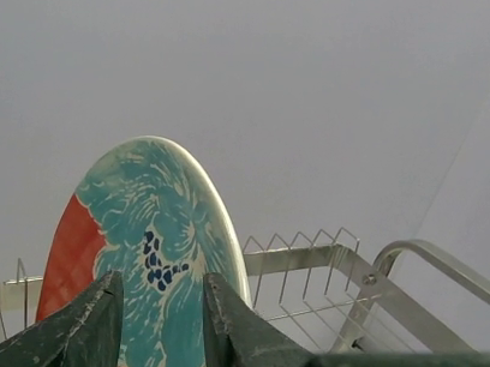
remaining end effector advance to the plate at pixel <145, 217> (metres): 0.082
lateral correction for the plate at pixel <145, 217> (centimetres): left: 1.2
